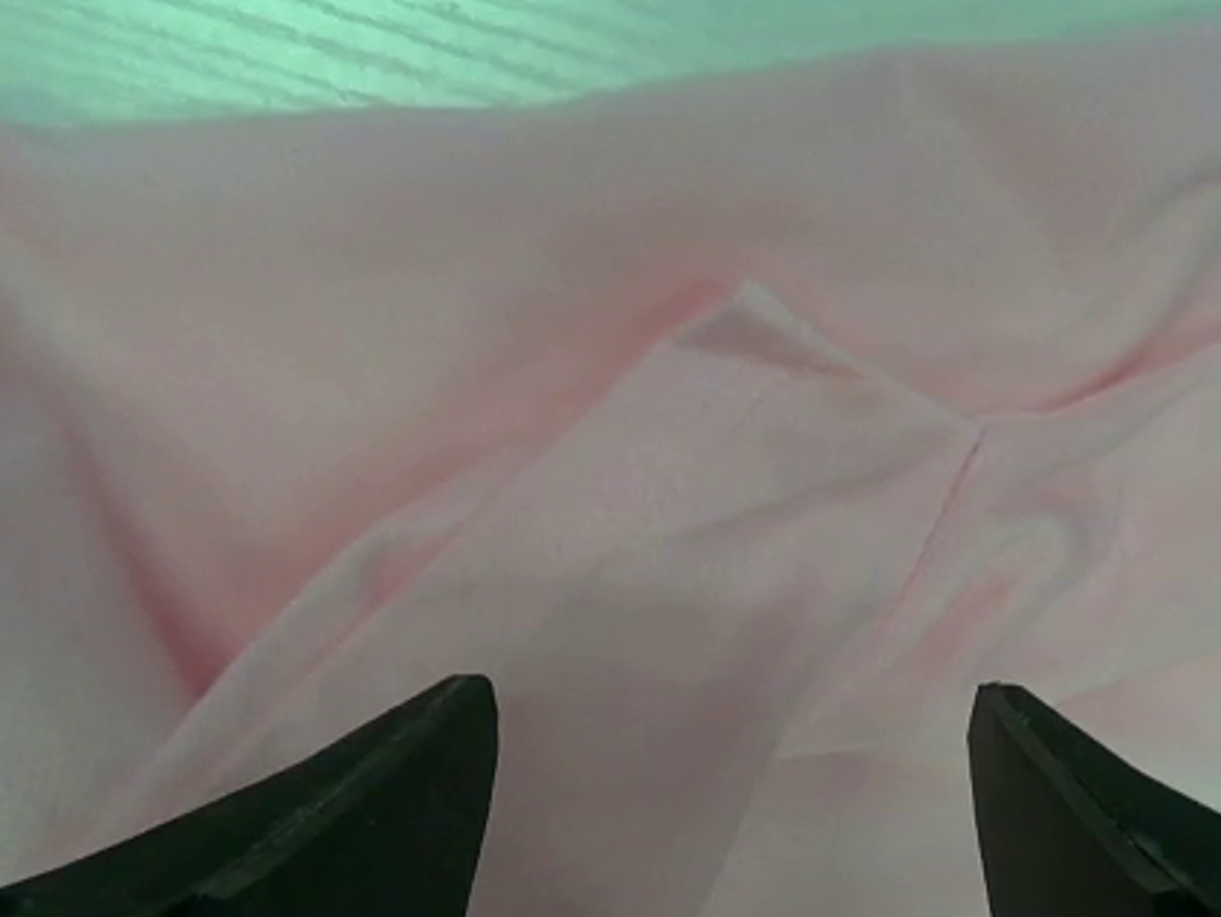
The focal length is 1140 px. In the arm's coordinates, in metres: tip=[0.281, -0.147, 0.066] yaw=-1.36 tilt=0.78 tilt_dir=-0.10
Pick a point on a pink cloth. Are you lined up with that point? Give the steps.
Pink cloth: at (1207, 383)
Where the gripper would land if lowered vertically: (666, 643)
Gap right in the picture: about 0.105 m
Gap up in the picture: about 0.044 m
Picture right, in the arm's axes = (cos(yaw), sin(yaw)) = (cos(-1.36), sin(-1.36)) = (0.209, -0.978)
Picture up, in the arm's axes = (-sin(yaw), cos(yaw)) = (0.978, 0.209)
Move = gap right * picture right + gap up * picture up = 0.105 * (0.209, -0.978) + 0.044 * (0.978, 0.209) = (0.065, -0.093) m
Goal = tip + move = (0.281, -0.147) + (0.065, -0.093) = (0.346, -0.240) m
Distance to move = sqrt(0.065^2 + (-0.093)^2) = 0.113 m
Lined up (within 0.02 m)? 0.113 >= 0.02, so no
